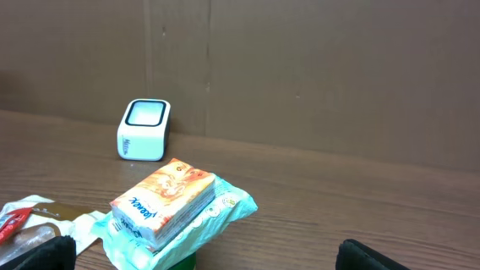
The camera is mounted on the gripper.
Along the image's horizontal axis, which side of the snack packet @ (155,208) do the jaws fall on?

right

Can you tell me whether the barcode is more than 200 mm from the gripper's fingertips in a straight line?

yes

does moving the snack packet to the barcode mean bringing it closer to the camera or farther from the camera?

farther

